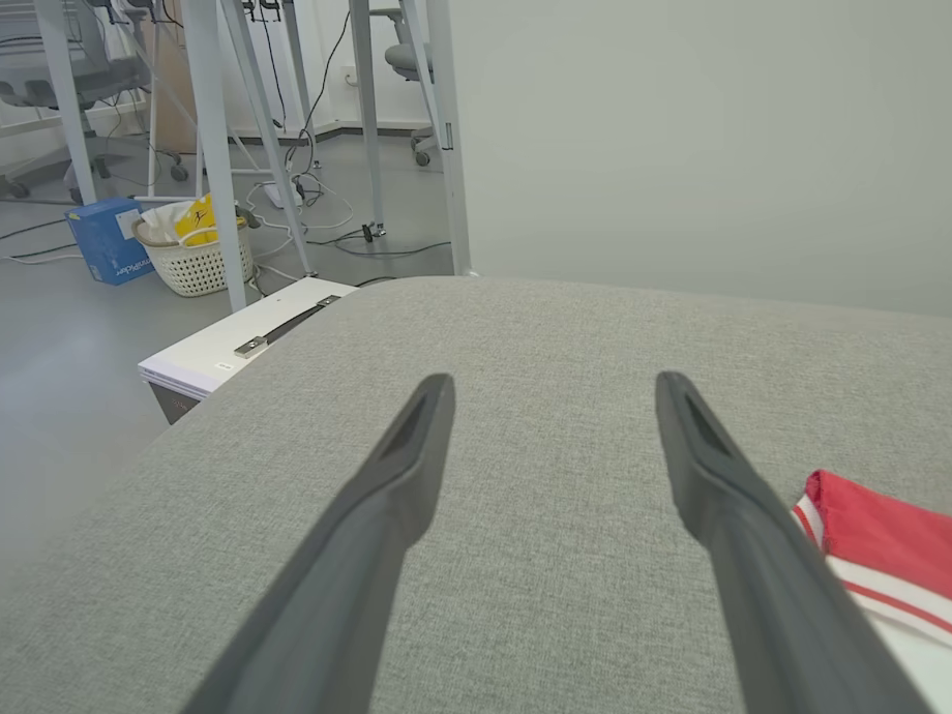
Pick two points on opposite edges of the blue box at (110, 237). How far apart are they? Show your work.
True size ≈ 22.8 cm
Opposite edges: (99, 201), (124, 282)
Size in the image = √((124 - 99)² + (282 - 201)²) = 85 px
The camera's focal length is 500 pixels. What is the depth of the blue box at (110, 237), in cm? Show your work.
Depth = focal length · true size / size in the image = 500 · 22.8 / 85 = 134.1 cm
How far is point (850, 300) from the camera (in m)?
0.636
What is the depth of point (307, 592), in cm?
6.0
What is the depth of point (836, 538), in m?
0.209
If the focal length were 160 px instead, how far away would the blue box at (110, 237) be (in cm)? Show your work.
Depth = focal length · true size / size in the image = 160 · 22.8 / 85 = 42.9 cm
